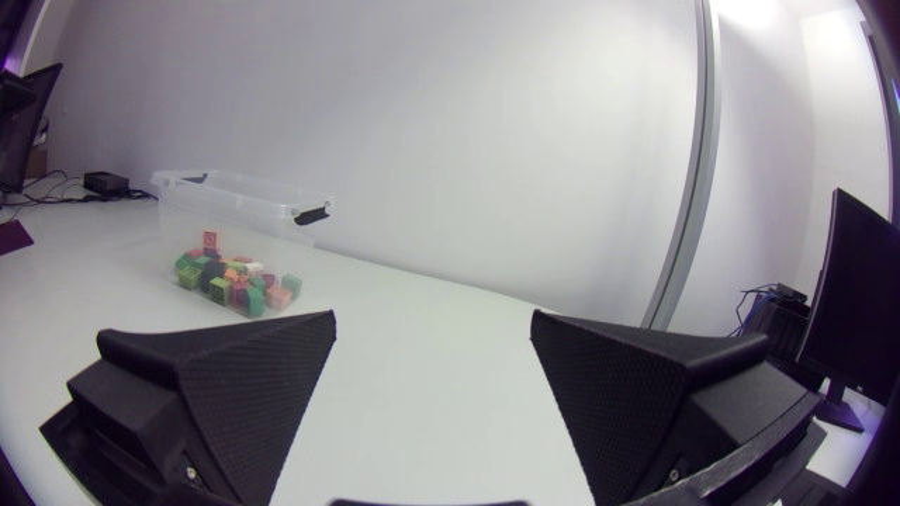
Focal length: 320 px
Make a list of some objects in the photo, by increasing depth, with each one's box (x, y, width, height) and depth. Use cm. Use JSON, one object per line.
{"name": "clear plastic bin", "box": [150, 170, 183, 148], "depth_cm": 36.6}
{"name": "colorful toy block", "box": [246, 287, 18, 31], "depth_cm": 38.8}
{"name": "colorful toy block", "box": [210, 277, 21, 28], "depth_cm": 38.9}
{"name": "colorful toy block", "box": [231, 283, 19, 25], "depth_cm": 38.9}
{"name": "colorful toy block", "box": [179, 266, 23, 24], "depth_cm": 39.0}
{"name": "colorful toy block", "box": [266, 285, 26, 26], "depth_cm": 41.9}
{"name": "colorful toy block", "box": [281, 274, 21, 25], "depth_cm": 46.4}

